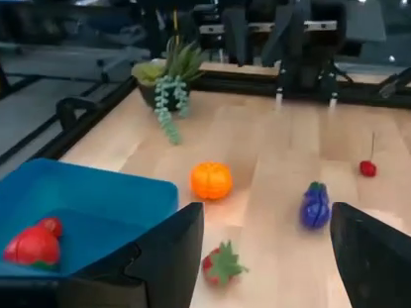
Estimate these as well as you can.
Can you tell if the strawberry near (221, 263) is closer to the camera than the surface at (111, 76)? yes
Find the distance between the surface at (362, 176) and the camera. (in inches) That's 16.8 in.
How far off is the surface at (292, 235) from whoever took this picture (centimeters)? 35.0 cm.
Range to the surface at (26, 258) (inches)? The depth is 12.1 in.
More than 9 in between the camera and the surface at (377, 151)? yes
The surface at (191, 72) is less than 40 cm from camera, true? no
